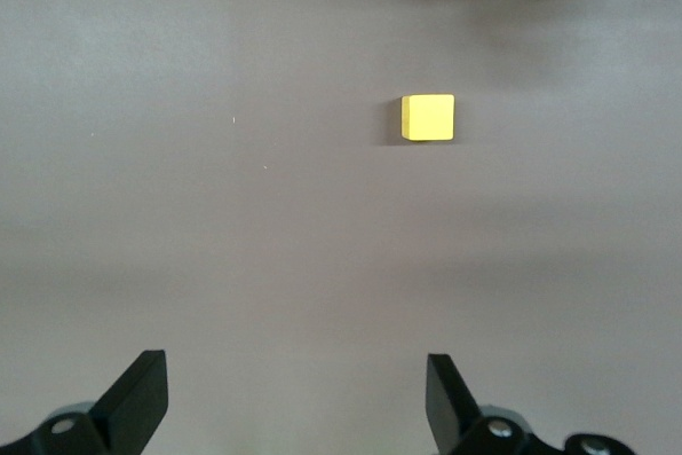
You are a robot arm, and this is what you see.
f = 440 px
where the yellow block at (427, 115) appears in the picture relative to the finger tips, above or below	above
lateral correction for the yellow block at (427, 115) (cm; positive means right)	12.1
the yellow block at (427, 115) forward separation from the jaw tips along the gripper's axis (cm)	33.8
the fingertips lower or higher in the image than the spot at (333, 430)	higher
